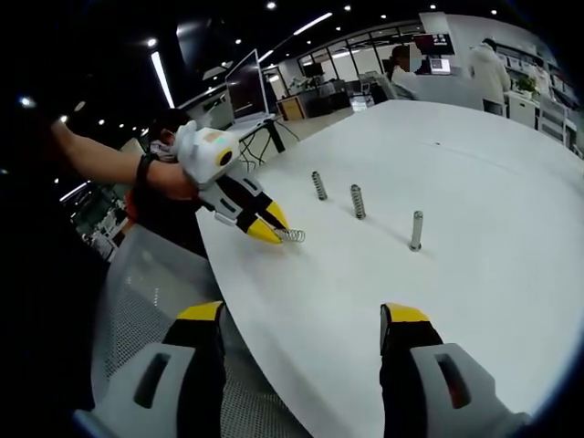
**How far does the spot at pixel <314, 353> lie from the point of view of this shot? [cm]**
17.2 cm

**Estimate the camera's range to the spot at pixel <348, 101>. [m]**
4.414 m

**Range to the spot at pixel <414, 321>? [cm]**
6.4 cm

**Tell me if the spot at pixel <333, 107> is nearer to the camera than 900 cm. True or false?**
True

